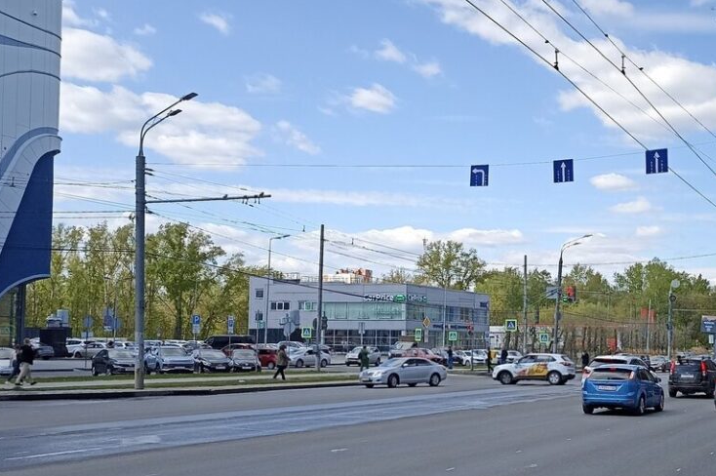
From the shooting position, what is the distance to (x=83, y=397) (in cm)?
3321

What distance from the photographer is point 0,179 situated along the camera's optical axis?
6525 centimetres

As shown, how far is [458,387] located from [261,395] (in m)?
11.9

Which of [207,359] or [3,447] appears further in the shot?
[207,359]

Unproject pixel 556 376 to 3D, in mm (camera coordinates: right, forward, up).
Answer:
(10358, 50028, -7253)

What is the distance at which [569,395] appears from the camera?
125 ft

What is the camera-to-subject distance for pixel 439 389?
4214 centimetres

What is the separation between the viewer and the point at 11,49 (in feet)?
215

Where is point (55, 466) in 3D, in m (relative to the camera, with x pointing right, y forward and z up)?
(-4.41, 14.34, -3.34)

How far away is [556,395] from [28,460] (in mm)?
26657

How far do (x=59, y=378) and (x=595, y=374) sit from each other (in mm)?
24217

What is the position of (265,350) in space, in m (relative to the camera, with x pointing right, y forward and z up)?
(-6.20, 65.51, -7.60)

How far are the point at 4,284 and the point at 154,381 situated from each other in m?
28.7

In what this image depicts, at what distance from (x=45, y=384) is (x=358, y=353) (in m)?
38.9

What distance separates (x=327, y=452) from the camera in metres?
16.8

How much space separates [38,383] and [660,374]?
45404 mm

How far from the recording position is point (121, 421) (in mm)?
22683

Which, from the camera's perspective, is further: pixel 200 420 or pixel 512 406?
pixel 512 406

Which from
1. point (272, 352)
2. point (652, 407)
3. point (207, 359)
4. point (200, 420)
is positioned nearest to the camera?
point (200, 420)

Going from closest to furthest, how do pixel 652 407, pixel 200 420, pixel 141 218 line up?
pixel 200 420
pixel 652 407
pixel 141 218

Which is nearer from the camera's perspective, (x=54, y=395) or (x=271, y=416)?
(x=271, y=416)

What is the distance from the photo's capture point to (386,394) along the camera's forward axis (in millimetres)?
37349

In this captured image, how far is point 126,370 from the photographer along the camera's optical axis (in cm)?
5095
